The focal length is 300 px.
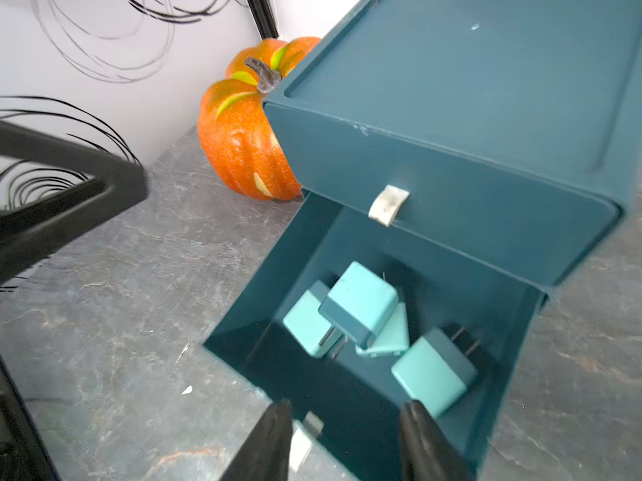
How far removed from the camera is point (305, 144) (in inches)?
7.71

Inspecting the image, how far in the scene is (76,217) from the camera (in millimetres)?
134

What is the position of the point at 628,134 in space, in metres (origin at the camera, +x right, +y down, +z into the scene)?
(0.122, -0.039, 0.111)

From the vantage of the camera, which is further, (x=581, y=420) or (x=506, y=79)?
(x=581, y=420)

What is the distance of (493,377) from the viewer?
202mm

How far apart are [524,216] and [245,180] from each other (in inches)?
12.77

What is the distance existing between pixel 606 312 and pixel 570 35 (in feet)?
0.825

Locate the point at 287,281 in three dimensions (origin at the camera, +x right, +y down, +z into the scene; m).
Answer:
(-0.029, 0.034, 0.276)

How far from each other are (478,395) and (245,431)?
0.747 feet

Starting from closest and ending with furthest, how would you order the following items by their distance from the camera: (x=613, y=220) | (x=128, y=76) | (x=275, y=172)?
(x=613, y=220) → (x=275, y=172) → (x=128, y=76)

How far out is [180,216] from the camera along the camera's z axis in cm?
49.9

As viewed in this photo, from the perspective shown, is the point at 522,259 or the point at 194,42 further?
the point at 194,42

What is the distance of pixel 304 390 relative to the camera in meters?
0.240

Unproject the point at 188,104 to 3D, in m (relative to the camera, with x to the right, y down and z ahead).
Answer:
(-0.278, -0.270, 0.672)

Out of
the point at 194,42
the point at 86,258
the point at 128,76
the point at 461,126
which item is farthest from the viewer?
the point at 194,42

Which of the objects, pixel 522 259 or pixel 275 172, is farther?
pixel 275 172

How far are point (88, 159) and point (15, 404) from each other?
0.444 meters

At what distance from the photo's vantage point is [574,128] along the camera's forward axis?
0.122 metres

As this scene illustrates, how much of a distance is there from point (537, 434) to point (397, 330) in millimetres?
162

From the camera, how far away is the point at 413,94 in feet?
0.523

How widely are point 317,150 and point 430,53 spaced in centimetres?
8.5

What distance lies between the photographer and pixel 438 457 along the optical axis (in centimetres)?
6.6

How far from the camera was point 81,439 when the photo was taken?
1.161ft
